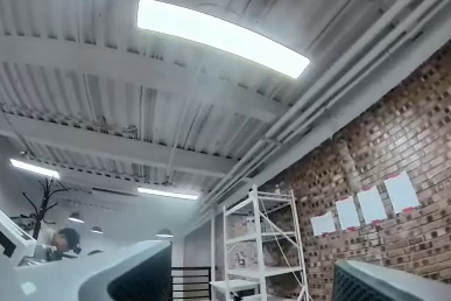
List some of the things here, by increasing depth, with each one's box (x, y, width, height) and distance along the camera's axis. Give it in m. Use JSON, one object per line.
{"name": "white paper sheet", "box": [385, 172, 35, 42], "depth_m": 1.155}
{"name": "white paper sheet", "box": [357, 186, 30, 39], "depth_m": 1.339}
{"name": "white paper sheet", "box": [336, 196, 24, 34], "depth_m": 1.559}
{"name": "white metal shelf", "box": [226, 266, 76, 13], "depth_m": 1.709}
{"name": "white paper sheet", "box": [311, 211, 25, 26], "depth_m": 1.758}

